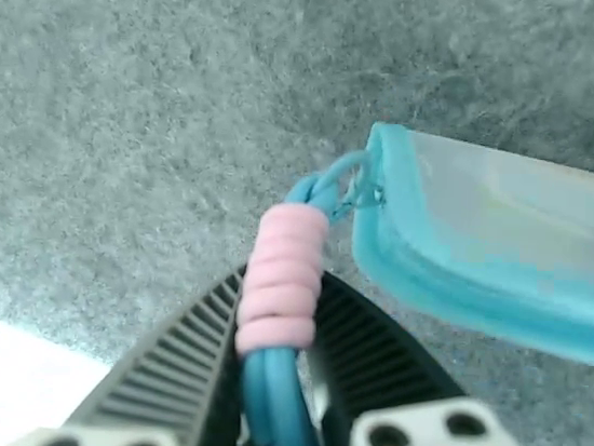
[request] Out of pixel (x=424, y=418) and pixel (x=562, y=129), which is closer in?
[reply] Pixel (x=424, y=418) is closer to the camera.
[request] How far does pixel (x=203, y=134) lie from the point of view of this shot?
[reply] 23.8 cm, roughly.
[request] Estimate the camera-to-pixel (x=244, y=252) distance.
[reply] Maybe 23.9 cm.
